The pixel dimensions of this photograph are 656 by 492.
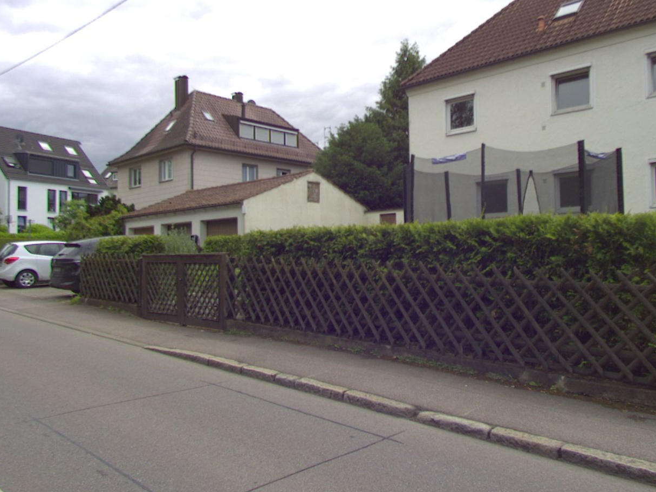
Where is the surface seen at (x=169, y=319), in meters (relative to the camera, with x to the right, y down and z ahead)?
(-3.14, 1.41, 10.95)

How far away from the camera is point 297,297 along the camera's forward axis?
8.19m

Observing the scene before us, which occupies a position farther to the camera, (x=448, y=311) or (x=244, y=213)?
(x=244, y=213)

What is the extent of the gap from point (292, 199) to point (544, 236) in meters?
14.0

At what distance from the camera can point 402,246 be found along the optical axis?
7.07 metres

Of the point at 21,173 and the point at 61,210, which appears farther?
the point at 61,210

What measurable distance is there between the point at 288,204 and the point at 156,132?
1806cm

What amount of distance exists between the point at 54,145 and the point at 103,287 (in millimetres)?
57908

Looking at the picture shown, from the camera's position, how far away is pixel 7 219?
54.2 m

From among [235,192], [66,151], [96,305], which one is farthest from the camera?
[66,151]

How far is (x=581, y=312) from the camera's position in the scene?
5409 mm

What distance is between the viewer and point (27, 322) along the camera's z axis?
1113 centimetres

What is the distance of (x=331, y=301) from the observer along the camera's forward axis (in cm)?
765

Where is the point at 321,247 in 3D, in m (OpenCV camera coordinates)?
(-0.09, 0.02, 8.13)

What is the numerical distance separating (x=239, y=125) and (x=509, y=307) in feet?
95.2

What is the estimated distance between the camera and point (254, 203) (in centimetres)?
1810

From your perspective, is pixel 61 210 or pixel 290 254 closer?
pixel 290 254

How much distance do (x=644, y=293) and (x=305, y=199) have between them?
15256mm

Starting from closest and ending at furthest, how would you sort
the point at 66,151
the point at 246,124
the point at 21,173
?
the point at 246,124
the point at 21,173
the point at 66,151

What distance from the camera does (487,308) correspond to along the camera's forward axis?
232 inches

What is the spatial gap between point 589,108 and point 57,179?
2237 inches

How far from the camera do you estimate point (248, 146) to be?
32474 mm

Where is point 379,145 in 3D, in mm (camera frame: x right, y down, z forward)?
(2327, -4374, 23846)
